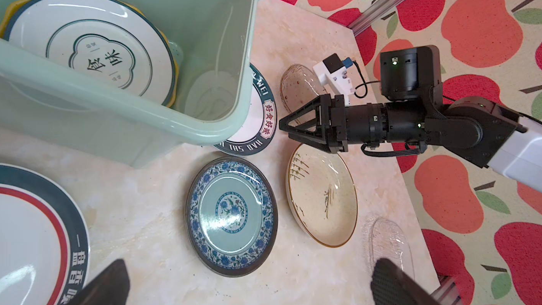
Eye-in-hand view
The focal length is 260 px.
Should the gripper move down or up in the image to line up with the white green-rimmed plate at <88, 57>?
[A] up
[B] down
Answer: A
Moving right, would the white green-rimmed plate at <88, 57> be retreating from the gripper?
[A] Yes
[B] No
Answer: B
